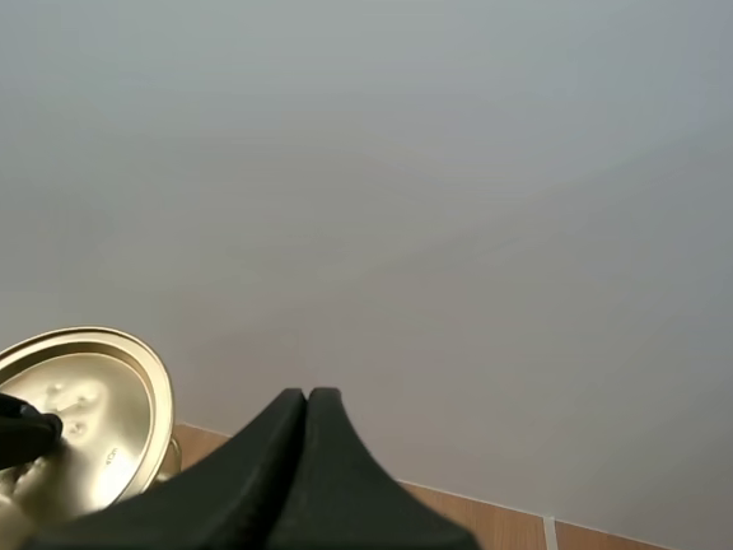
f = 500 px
[request] Which is at a greater distance from the camera, the point at (606, 503) or the point at (650, 10)? Reply in plain English.
[reply] Depth comparison of the point at (606, 503) and the point at (650, 10): the farther is the point at (606, 503).
[request] Give me the range from the camera to the point at (163, 186). Round it. Reply in plain English.
[reply] The range from the camera to the point at (163, 186) is 45 centimeters.
[request] Depth-wise, which is further back, the point at (54, 325) or the point at (160, 386)? Reply in plain English.
[reply] Between the point at (54, 325) and the point at (160, 386), the one lying at greater depth is the point at (54, 325).
[request] Is the point at (661, 500) more distant from the camera than 80 centimeters? Write 1 for yes and 0 for no.
[reply] 0
[request] Is the point at (197, 331) less than 100 centimeters out from the lens? Write 1 for yes and 0 for no.
[reply] 1
